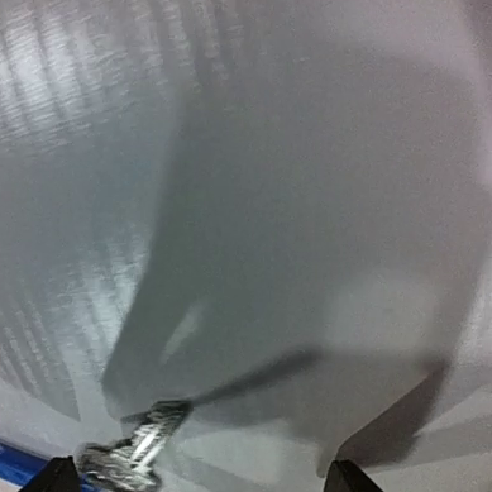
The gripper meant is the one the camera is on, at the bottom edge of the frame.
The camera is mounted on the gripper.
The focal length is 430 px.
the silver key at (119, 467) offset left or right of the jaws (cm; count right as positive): -2.4
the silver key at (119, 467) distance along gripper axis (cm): 1.4
